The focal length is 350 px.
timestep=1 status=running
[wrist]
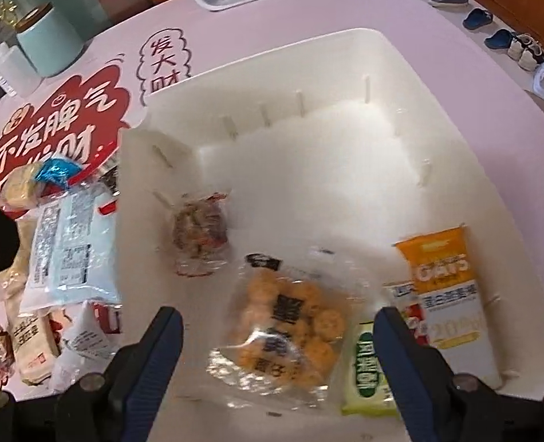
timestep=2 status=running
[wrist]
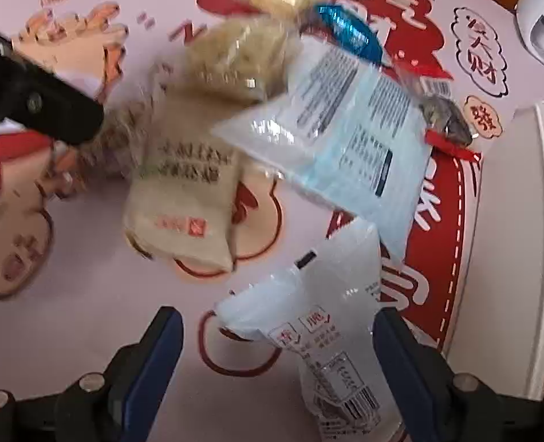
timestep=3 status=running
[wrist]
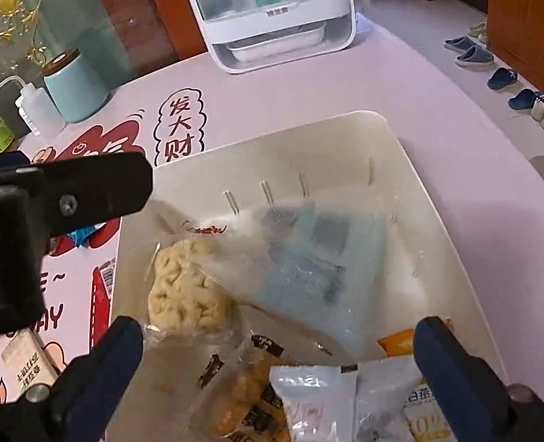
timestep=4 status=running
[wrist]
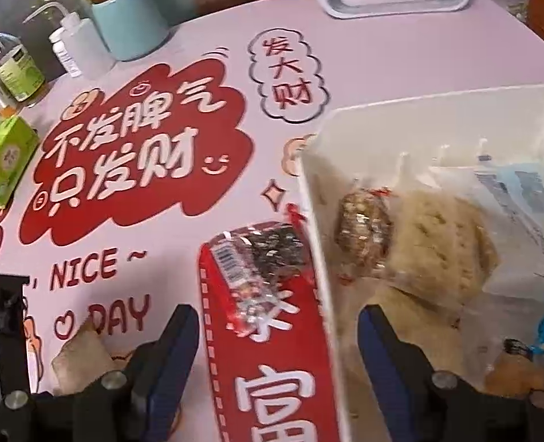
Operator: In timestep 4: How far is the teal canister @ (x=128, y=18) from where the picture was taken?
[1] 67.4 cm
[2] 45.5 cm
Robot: 2
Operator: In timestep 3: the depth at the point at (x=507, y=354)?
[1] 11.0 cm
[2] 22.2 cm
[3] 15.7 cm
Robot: 2
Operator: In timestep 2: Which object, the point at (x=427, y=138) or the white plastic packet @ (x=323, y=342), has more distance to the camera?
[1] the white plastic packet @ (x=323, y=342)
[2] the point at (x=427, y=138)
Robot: 2
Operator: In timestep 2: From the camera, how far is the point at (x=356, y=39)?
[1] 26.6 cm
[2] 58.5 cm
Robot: 1
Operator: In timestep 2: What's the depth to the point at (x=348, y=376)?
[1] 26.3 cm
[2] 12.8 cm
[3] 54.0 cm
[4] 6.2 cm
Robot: 2
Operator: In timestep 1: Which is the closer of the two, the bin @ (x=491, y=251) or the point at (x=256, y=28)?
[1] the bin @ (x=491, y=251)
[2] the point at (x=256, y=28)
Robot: 1
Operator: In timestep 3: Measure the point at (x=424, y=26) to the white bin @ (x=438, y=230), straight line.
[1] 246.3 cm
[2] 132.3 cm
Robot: 1
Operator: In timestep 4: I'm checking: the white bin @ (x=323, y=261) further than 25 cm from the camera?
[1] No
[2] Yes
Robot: 1
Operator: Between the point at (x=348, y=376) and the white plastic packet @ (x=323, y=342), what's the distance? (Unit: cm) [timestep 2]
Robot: 1.8 cm
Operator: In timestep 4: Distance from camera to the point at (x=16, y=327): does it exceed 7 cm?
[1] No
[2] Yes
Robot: 2
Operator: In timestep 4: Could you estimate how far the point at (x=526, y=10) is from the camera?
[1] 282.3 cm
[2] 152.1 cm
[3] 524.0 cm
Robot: 2
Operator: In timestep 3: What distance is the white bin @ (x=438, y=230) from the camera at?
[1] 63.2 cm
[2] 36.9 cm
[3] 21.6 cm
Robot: 3
